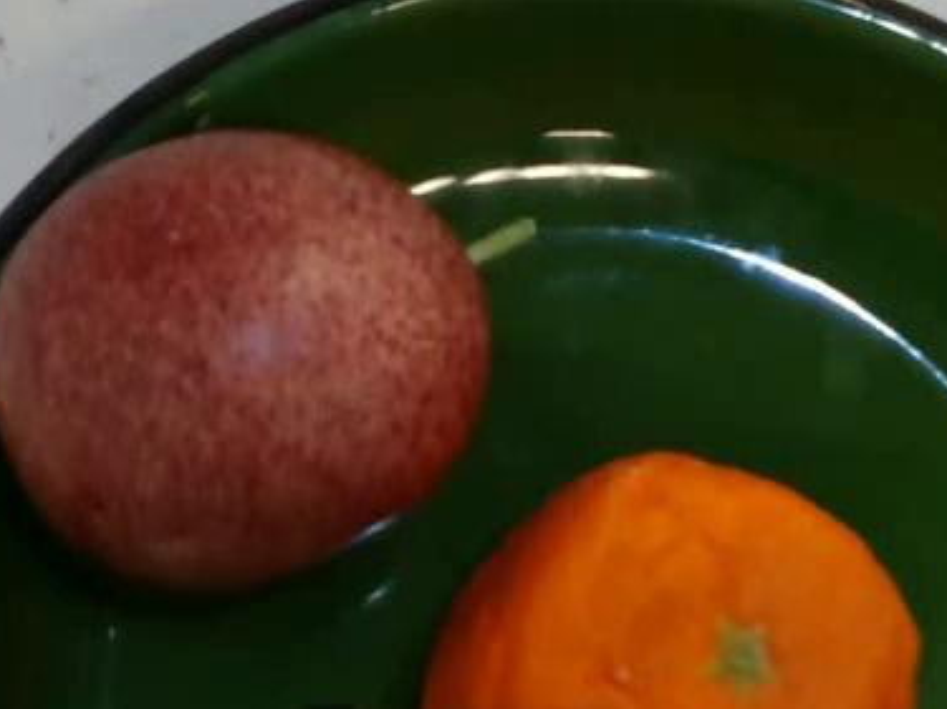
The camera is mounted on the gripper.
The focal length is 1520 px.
(1) Measure the width of the speckled red fruit from the image.
(a) 67 mm
(b) 103 mm
Solution: a
(2) The speckled red fruit is how far from the camera?
(a) 262 mm
(b) 369 mm
(c) 186 mm
(d) 520 mm
Solution: c
